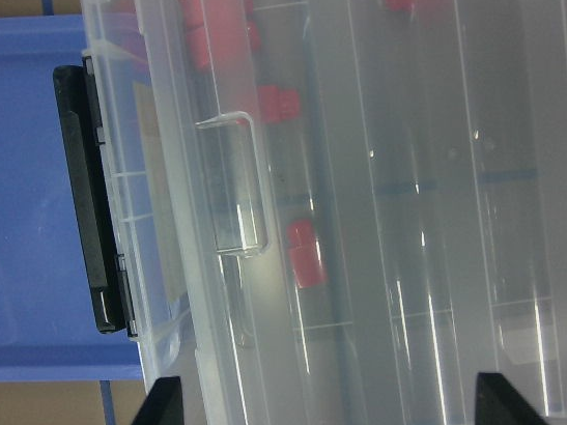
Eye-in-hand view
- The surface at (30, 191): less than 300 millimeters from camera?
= no
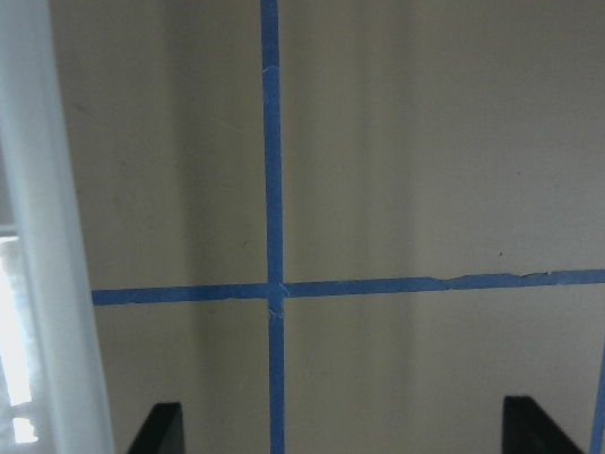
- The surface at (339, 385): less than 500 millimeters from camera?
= yes
